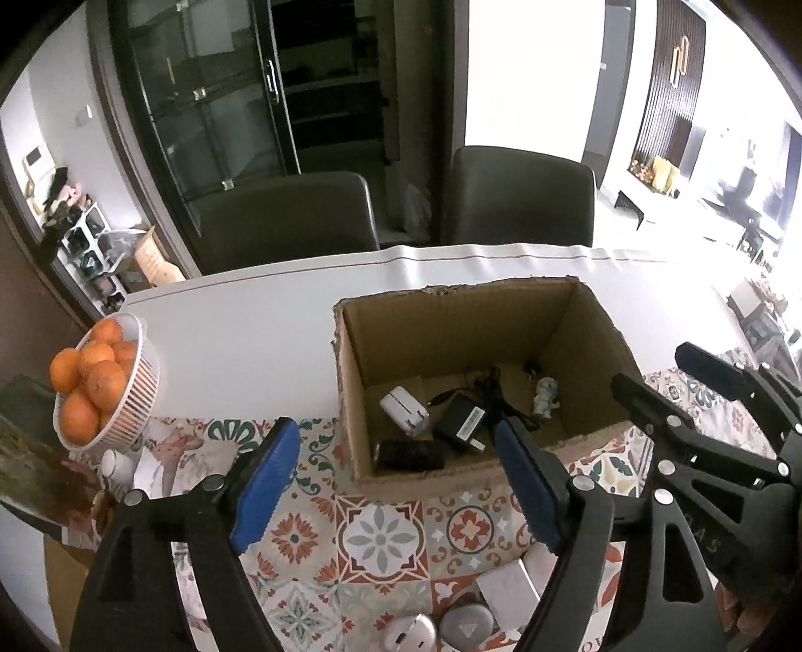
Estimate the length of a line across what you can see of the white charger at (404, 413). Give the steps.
Real size ≈ 2.9 cm
Endpoints: (395, 422), (417, 401)
Apparent size = √((417 − 395)² + (422 − 401)²) = 30 px
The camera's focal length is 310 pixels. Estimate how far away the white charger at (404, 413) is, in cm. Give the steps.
Depth = focal length × real size ÷ apparent size = 310 × 2.9 ÷ 30 = 30.0 cm
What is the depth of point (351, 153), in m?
2.469
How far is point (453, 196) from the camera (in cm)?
63.7
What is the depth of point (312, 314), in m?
0.443
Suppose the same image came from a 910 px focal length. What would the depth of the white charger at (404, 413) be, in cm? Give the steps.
Depth = focal length × real size ÷ apparent size = 910 × 2.9 ÷ 30 = 88.0 cm
